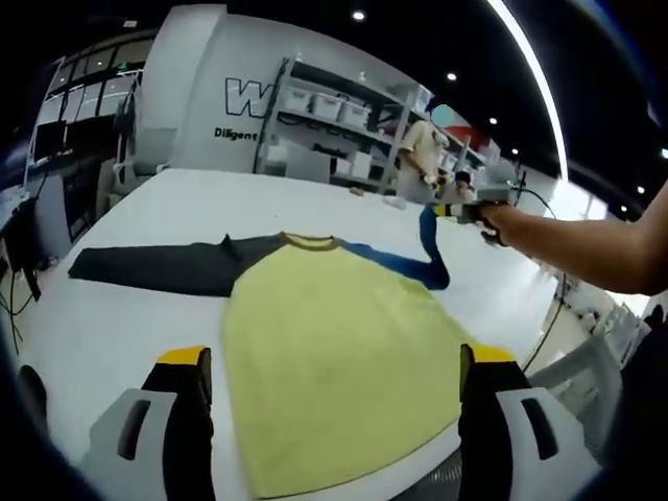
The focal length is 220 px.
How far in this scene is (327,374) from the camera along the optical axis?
204 millimetres

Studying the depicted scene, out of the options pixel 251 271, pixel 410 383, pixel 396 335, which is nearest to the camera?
pixel 410 383

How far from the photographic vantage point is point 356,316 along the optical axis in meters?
0.301

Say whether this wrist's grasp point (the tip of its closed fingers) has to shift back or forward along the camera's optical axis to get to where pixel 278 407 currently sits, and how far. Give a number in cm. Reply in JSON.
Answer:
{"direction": "forward", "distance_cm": 3.0}

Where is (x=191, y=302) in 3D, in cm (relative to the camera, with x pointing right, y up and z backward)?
(-18.5, -6.5, -22.8)

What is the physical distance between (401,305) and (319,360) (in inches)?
7.28

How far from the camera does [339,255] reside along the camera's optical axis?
0.448 meters

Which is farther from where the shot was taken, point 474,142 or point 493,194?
point 474,142

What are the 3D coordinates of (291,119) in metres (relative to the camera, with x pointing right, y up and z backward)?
(-0.574, 1.587, -2.317)

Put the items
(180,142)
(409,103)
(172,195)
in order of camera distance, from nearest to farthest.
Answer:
(172,195)
(180,142)
(409,103)

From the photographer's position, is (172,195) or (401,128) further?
(401,128)

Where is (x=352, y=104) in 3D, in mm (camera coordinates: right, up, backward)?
(137, 1510, -1948)

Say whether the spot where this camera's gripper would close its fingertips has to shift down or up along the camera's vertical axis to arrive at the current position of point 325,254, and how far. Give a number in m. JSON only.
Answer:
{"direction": "up", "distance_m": 0.043}

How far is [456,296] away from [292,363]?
1.252 ft

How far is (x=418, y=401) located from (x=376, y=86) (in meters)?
3.453

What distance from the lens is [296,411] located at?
156 millimetres

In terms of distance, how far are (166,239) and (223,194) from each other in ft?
1.110

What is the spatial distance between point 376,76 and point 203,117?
7.784 feet

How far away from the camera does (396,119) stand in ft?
8.833

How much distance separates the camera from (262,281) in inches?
12.01

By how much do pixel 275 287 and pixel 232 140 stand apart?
99.38 inches

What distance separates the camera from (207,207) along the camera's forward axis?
0.497 m

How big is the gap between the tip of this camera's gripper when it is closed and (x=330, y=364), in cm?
11.8

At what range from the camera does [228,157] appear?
86.49 inches

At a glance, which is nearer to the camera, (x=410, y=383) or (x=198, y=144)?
(x=410, y=383)

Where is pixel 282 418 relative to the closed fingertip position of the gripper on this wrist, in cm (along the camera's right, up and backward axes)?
(-4.6, -9.4, -2.2)

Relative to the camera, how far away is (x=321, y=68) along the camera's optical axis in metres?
1.638
